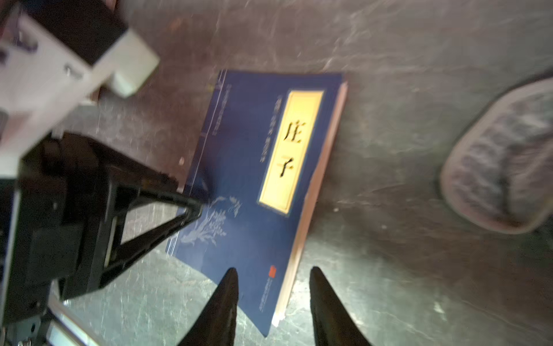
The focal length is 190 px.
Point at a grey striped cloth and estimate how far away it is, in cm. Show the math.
Location: (503, 167)
Endpoints: (496, 99), (496, 231)
Apparent span = 231 - 99 = 132 px
Actual span ≈ 9.2 cm
Distance from the camera = focal length × actual span / apparent span = 190 × 9.2 / 132 = 13.2 cm
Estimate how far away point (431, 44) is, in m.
0.165
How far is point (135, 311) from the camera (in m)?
0.216
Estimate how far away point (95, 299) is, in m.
0.234
